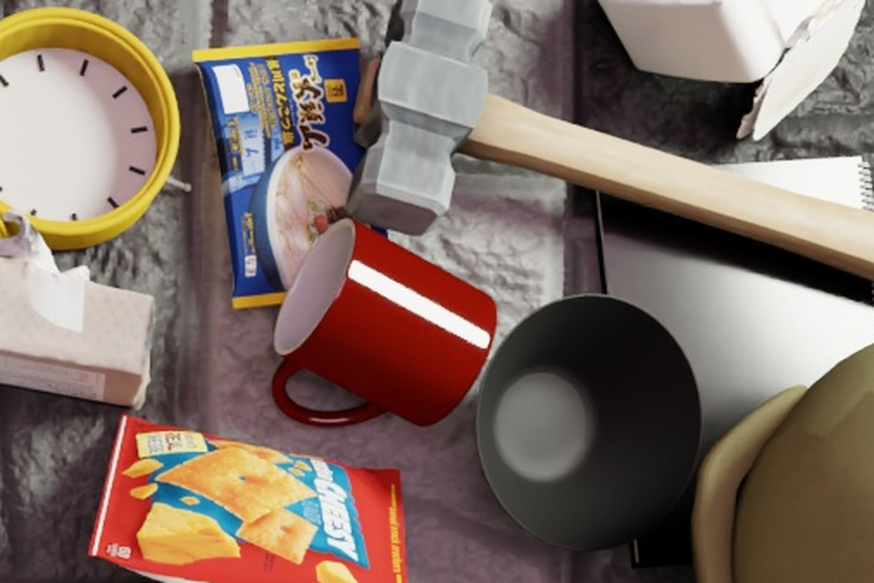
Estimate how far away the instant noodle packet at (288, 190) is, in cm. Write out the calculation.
Edge pixels: (249, 46), (276, 306)
True size ≈ 13.3 cm
Apparent size = √((276 − 249)² + (306 − 46)²) = 261 px
Focal length ≈ 1580 px
Depth = focal length × true size / apparent size = 1580 × 13.3 / 261 = 80.5 cm
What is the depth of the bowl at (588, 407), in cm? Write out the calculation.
Edge pixels: (588, 294), (588, 551)
True size ≈ 12.8 cm
Apparent size = 551 − 294 = 257 px
Depth = focal length × true size / apparent size = 1580 × 12.8 / 257 = 78.7 cm
